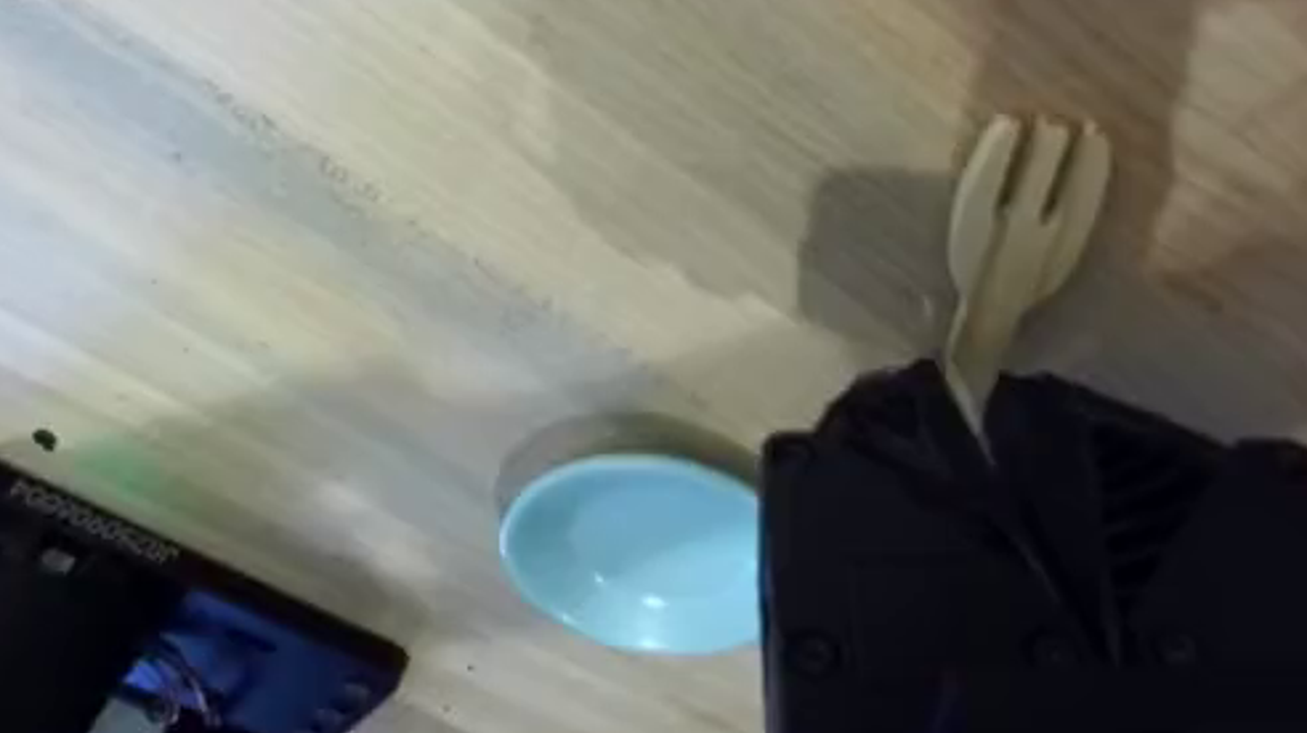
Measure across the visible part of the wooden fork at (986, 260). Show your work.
Actual size ≈ 2.6 cm
Edges: (945, 244), (1056, 289)
Size in pixels = sqrt((1056 - 945)^2 + (289 - 244)^2) = 120 px
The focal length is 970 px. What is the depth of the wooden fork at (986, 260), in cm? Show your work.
Depth = focal length * actual size / size in pixels = 970 * 2.6 / 120 = 21.0 cm
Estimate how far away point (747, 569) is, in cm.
25.3
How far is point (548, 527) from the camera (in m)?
0.249
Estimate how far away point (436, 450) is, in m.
0.244
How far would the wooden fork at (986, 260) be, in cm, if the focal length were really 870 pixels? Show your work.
Depth = focal length * actual size / size in pixels = 870 * 2.6 / 120 = 18.9 cm
